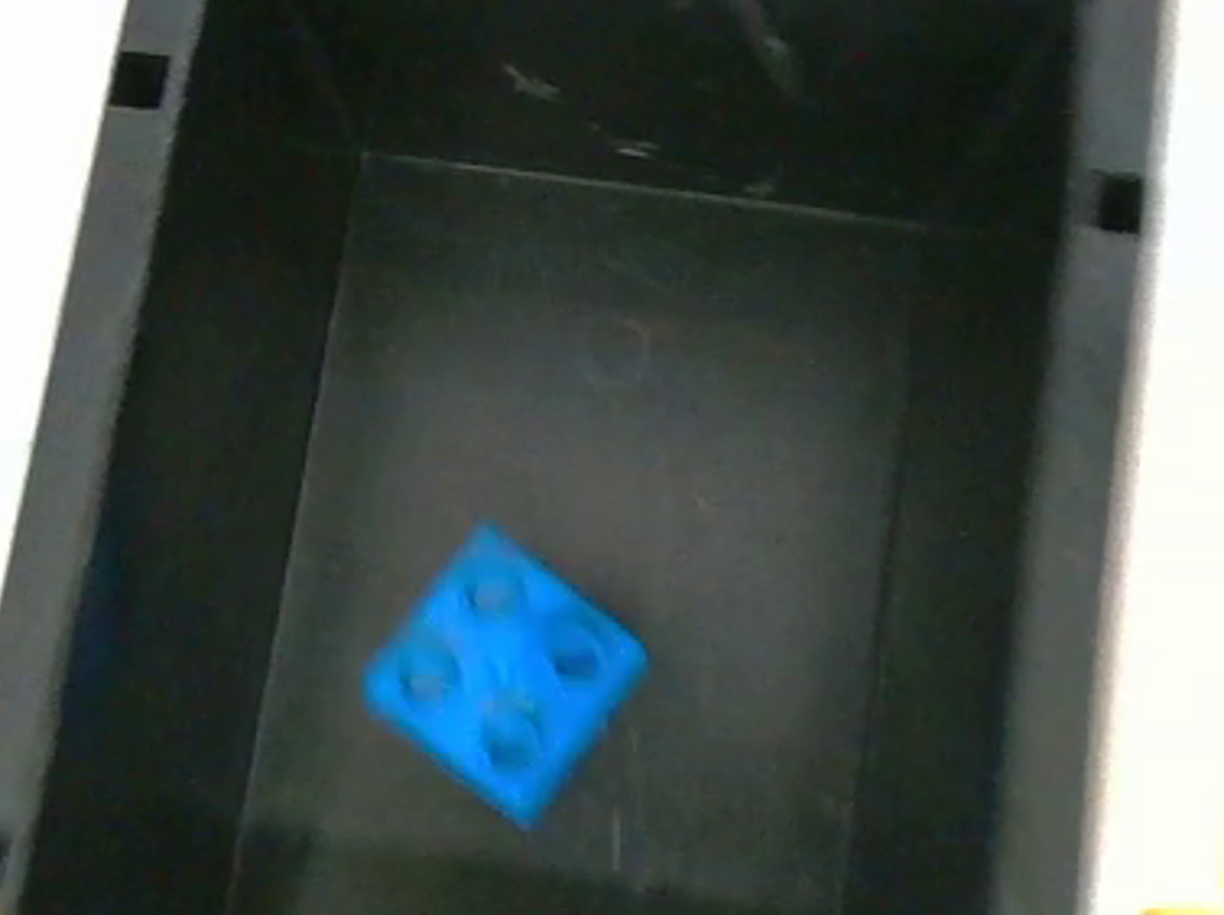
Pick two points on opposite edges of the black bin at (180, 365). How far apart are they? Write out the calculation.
Physical size ≈ 12.3 cm
Opposite edges: (20, 507), (1108, 624)
Size in the image = √((1108 − 20)² + (624 − 507)²) = 1094 px
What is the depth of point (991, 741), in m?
0.146
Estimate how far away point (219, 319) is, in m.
0.174
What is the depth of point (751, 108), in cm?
18.9
